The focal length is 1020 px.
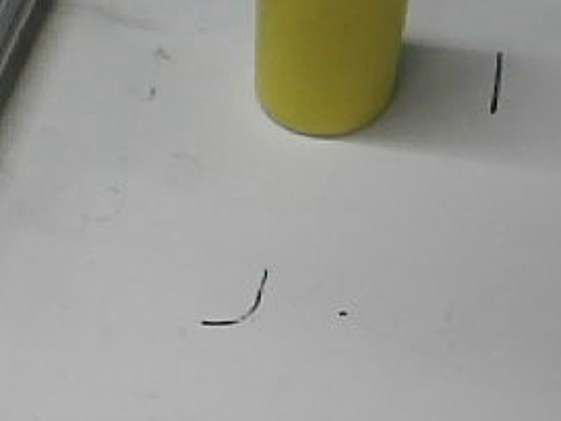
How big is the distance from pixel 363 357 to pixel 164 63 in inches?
7.03

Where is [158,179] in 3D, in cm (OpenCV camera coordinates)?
(-5.3, -1.4, 44.5)

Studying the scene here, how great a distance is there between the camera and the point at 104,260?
41.9 centimetres

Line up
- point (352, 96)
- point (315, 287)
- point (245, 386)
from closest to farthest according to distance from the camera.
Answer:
point (245, 386) < point (315, 287) < point (352, 96)

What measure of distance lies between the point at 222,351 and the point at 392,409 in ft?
0.226

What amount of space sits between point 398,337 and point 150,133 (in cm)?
14.7

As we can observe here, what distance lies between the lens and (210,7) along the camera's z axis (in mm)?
510

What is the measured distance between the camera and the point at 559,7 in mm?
516

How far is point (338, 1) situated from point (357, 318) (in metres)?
0.123

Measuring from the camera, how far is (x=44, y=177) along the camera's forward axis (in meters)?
0.444

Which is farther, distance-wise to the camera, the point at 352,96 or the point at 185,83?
the point at 185,83

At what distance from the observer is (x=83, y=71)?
1.579ft

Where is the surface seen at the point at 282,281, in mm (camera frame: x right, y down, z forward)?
(1, 29, 416)

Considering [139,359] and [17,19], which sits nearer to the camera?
[139,359]

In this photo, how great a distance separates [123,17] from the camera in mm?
504

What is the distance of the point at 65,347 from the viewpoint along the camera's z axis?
15.52 inches

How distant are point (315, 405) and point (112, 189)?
13.3cm

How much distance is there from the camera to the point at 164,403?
1.251 ft

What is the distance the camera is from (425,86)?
483 mm

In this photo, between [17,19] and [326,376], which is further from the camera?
[17,19]

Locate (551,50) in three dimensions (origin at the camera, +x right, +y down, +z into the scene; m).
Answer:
(0.127, -0.074, 0.497)

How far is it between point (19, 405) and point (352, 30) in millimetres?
196

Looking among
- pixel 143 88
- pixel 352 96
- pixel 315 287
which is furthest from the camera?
pixel 143 88
